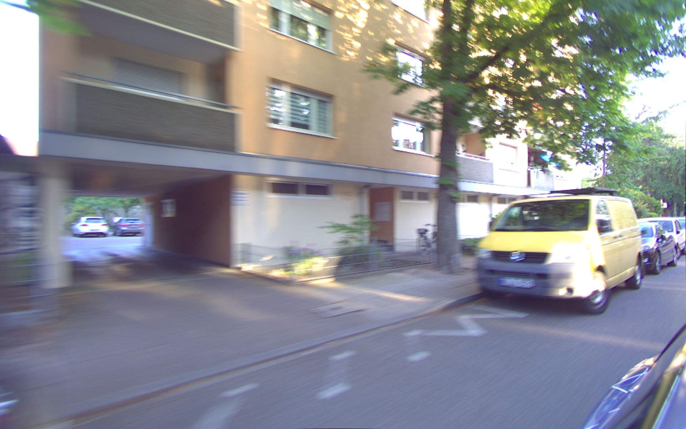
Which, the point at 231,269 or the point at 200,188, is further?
the point at 200,188

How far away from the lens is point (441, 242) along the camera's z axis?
9326 millimetres

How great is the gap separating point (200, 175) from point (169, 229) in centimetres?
548

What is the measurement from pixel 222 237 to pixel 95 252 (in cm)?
773

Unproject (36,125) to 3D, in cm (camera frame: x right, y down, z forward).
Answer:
(-588, -159, 692)

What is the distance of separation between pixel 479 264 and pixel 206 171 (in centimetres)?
704

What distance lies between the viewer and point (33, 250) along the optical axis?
23.3ft

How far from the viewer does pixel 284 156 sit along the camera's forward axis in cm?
970

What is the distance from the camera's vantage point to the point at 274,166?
9.54 meters

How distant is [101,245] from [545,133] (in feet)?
69.3

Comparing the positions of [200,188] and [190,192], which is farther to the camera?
[190,192]

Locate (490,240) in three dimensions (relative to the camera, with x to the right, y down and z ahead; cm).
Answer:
(276, 52, 644)

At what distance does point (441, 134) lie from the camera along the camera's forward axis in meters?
9.67

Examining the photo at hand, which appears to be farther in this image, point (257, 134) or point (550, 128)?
point (550, 128)

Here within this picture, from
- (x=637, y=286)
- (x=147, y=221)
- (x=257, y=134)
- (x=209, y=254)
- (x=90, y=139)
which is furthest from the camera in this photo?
(x=147, y=221)

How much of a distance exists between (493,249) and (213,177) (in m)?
8.14

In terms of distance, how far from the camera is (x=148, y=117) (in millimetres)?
7891

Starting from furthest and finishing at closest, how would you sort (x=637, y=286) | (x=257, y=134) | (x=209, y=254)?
(x=209, y=254)
(x=257, y=134)
(x=637, y=286)

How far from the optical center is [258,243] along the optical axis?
1003 centimetres

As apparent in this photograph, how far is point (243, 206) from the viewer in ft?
32.1

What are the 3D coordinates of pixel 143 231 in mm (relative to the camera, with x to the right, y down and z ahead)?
(-10136, 1052, 18486)

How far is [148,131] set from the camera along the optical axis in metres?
7.89

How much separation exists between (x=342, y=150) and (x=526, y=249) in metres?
7.22
